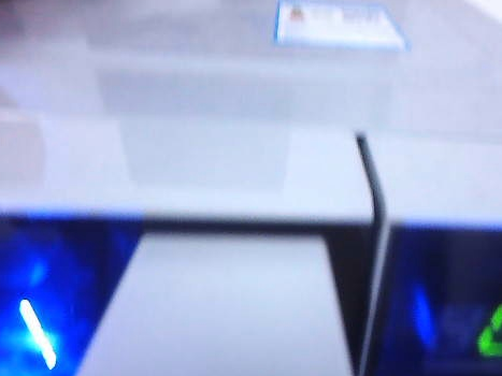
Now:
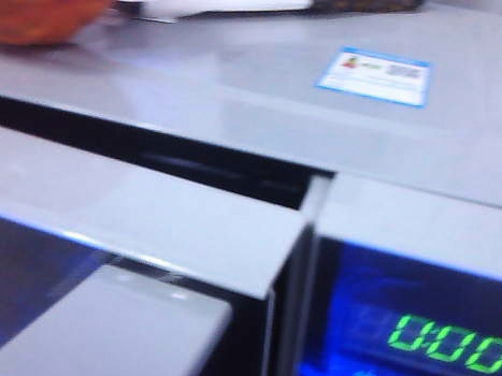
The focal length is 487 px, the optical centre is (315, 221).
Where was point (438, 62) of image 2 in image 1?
[385, 3]
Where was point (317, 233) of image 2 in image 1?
[387, 222]
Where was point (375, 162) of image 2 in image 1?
[402, 116]
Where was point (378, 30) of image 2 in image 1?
out of view
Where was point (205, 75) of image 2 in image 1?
[123, 48]
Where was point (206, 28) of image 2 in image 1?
out of view
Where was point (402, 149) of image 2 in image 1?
[421, 97]
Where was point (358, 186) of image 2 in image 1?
[402, 148]
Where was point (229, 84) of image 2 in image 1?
[161, 54]
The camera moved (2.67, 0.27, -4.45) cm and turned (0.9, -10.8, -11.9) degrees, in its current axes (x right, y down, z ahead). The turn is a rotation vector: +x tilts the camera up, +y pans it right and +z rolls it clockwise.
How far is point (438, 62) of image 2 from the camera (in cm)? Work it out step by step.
Same point in image 1: (385, 3)
Lens distortion: small
Without the rotation = (385, 3) rotated by (-0.9, 10.8, 11.9) degrees = (527, 30)
Disparity in x = 527 − 438 = 89 px
Pixels from centre = 527 − 315 = 212 px
Depth = (focal length × move right − pixels from centre × move ahead) / disparity = (487 × 2.67 − 212 × (-4.45)) / 89 = (1300.29 − (-943.4)) / 89 = 2243.69 / 89 = 25.2 cm
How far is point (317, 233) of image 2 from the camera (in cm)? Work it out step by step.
Same point in image 1: (387, 222)
Lens distortion: small
Without the rotation = (387, 222) rotated by (-0.9, 10.8, 11.9) degrees = (481, 255)
Disparity in x = 481 − 317 = 164 px
Pixels from centre = 481 − 315 = 166 px
Depth = (focal length × move right − pixels from centre × move ahead) / disparity = (487 × 2.67 − 166 × (-4.45)) / 164 = (1300.29 − (-738.7)) / 164 = 2038.99 / 164 = 12.4 cm
